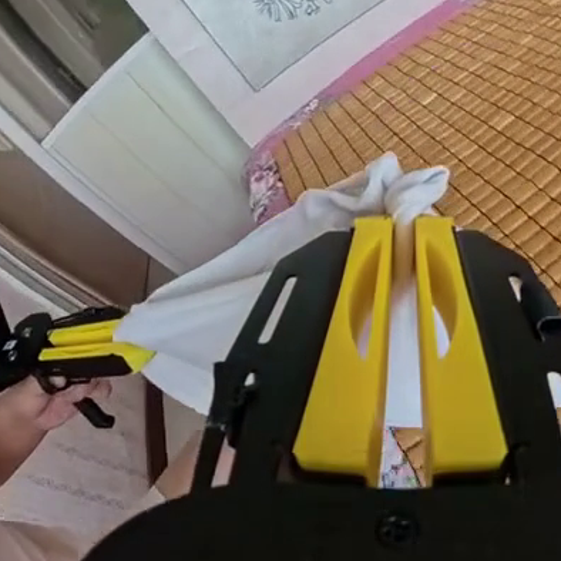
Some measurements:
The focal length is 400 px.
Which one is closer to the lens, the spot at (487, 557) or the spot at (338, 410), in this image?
spot at (487, 557)
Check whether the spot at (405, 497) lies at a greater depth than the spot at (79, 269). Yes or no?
no
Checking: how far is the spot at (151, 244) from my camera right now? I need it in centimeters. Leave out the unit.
140.5
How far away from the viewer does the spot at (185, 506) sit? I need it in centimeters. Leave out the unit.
5.7
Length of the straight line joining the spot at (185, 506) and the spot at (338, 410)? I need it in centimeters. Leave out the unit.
3.0
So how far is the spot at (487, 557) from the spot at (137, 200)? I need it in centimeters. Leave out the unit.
137.1
